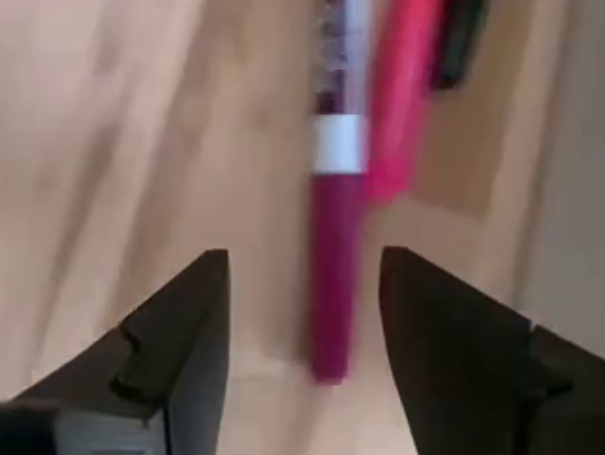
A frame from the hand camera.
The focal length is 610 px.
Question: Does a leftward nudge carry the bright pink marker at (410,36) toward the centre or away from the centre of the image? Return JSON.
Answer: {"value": "toward the centre"}

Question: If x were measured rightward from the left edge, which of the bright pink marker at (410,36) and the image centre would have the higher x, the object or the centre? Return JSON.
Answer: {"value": "the object"}

